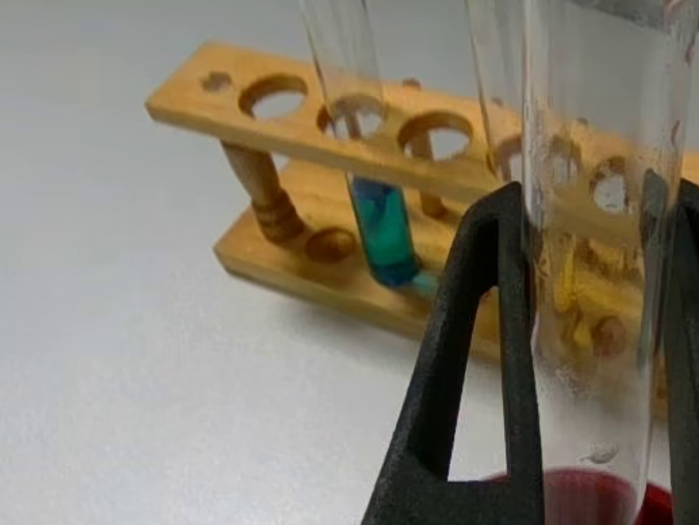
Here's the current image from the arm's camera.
Say the depth of the spot at pixel <177, 498>. [mm] Digits only.
Answer:
300
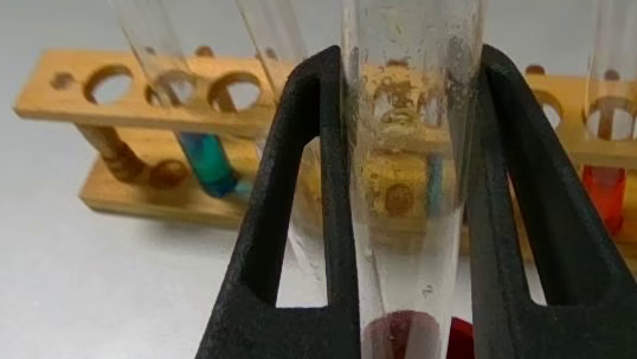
Say the depth of the spot at pixel <269, 117>. [mm] Digits only.
Answer:
302
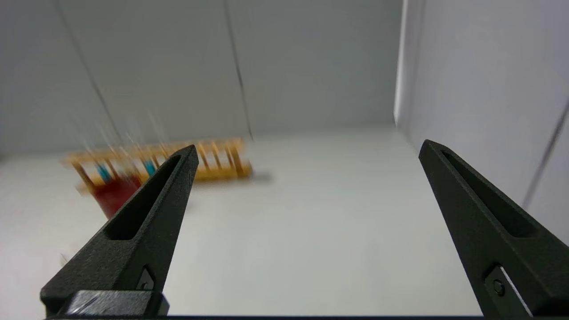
Say the depth of the spot at pixel <198, 56>. [mm] Digits only.
Answer:
721
